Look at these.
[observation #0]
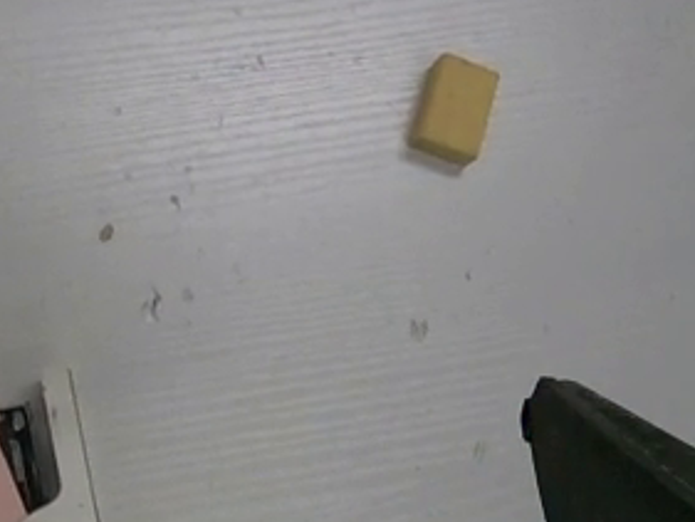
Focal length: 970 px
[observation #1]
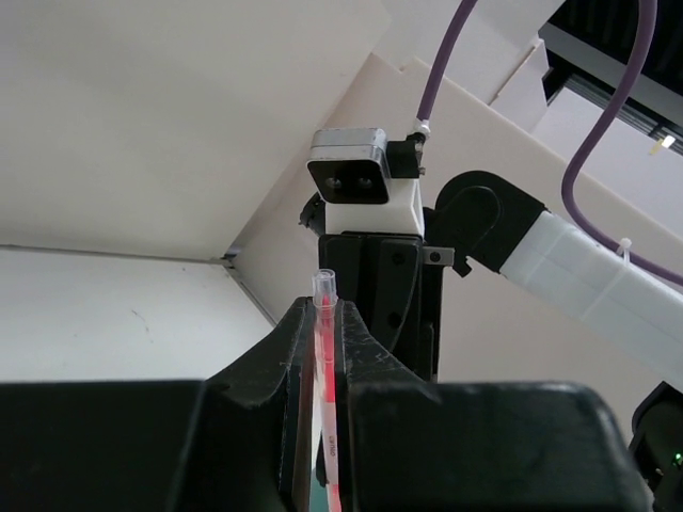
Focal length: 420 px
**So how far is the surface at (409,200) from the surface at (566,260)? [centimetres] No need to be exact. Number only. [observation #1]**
13

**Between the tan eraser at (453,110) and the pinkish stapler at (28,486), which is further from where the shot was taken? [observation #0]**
tan eraser

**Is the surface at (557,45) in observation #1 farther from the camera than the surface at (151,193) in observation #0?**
yes

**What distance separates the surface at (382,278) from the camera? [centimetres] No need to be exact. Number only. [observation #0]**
33

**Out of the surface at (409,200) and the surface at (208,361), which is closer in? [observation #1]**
surface at (409,200)

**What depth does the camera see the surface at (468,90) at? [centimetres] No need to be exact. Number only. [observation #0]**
34

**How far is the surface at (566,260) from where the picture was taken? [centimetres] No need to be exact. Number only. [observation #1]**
28

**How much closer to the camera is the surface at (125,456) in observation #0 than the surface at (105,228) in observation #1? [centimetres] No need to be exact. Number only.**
32

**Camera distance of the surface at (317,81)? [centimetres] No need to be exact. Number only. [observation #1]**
71

